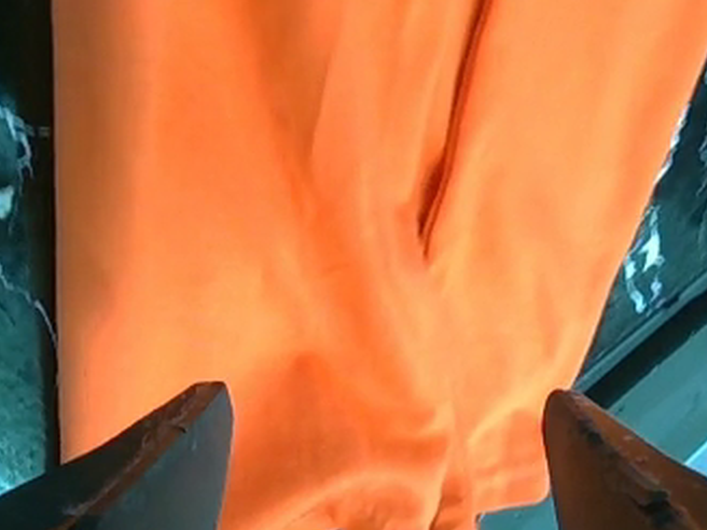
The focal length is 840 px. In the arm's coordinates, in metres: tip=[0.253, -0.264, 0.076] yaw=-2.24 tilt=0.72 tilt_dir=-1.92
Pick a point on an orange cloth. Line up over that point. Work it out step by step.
Orange cloth: at (386, 22)
Spot straight below the gripper: (217, 257)
Error right in the image ≈ 0.044 m
Error up in the image ≈ 0.045 m
Image right, in the arm's axes = (cos(yaw), sin(yaw)) = (cos(-2.24), sin(-2.24)) = (-0.620, -0.784)
Image up, in the arm's axes = (-sin(yaw), cos(yaw)) = (0.784, -0.620)
Move = error right × image right + error up × image up = 0.044 × (-0.620, -0.784) + 0.045 × (0.784, -0.620) = (0.008, -0.062) m
New position = tip + move = (0.253, -0.264) + (0.008, -0.062) = (0.261, -0.326) m
Distance to move = √(0.008² + (-0.062)²) = 0.063 m
Lined up before moving (within 0.02 m)? 0.063 ≥ 0.02, so no
